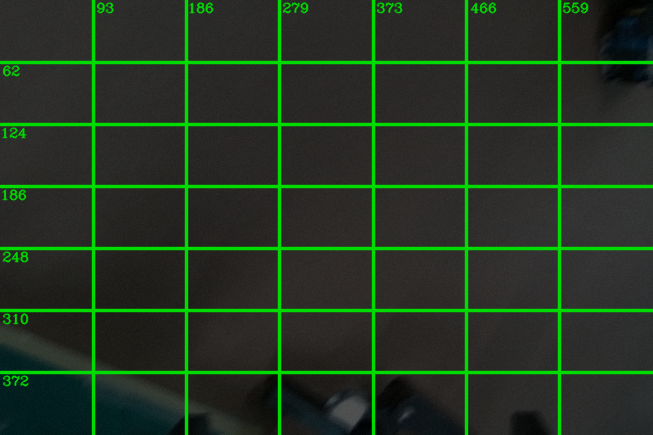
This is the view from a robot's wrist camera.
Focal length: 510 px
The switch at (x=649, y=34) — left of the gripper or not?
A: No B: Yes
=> A
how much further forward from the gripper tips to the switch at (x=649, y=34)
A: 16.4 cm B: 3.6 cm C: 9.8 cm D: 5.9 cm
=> C
